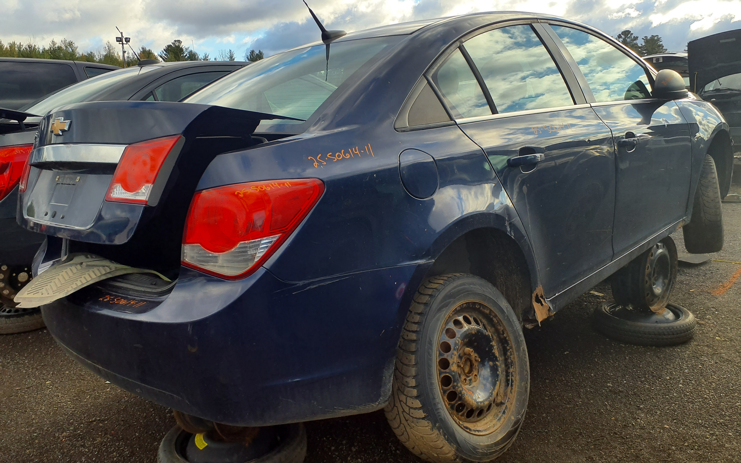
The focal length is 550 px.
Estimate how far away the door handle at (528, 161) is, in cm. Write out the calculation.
Edge pixels: (507, 163), (544, 157)
Actual span ≈ 13.6 cm
Span in the image = sqrt((544 - 507)^2 + (163 - 157)^2) = 37 px
Distance from the camera = focal length * actual span / span in the image = 550 * 13.6 / 37 = 202.2 cm
